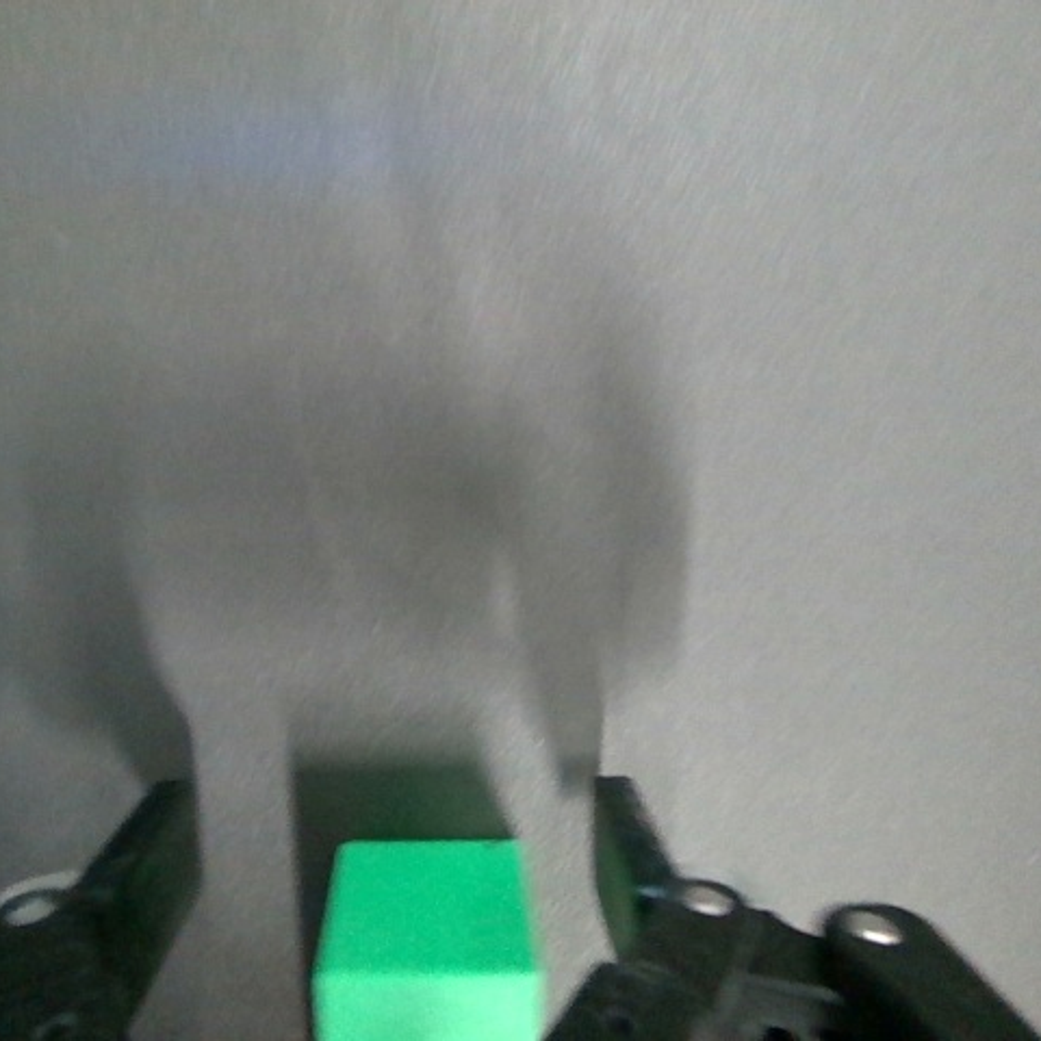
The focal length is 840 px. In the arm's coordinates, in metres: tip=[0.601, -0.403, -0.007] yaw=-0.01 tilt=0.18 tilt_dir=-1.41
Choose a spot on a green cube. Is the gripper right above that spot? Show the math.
Green cube: at (426, 959)
Spot straight below the gripper: (396, 847)
Offset right in the image ≈ 0.006 m
Offset up in the image ≈ 0.002 m
Image right, in the arm's axes = (cos(yaw), sin(yaw)) = (cos(-0.01), sin(-0.01)) = (1.000, -0.010)
Image up, in the arm's axes = (-sin(yaw), cos(yaw)) = (0.010, 1.000)
Move = offset right · image right + offset up · image up = 0.006 · (1.000, -0.010) + 0.002 · (0.010, 1.000) = (0.006, 0.002) m
Goal = tip + move = (0.601, -0.403) + (0.006, 0.002) = (0.607, -0.401) m
Distance to move = √(0.006² + 0.002²) = 0.006 m
Lined up (within 0.02 m)? 0.006 < 0.02, so yes
